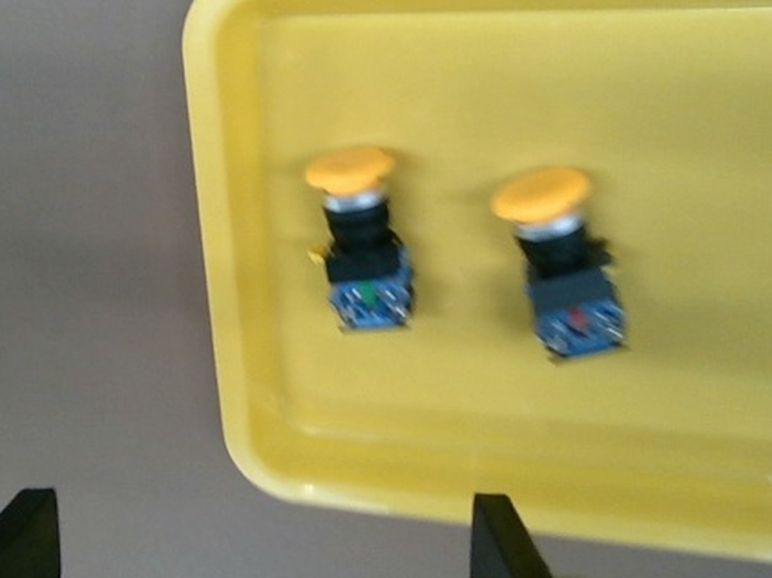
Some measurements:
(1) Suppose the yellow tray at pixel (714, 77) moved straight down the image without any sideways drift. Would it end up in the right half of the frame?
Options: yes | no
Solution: yes
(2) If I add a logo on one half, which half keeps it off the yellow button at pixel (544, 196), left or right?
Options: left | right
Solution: left
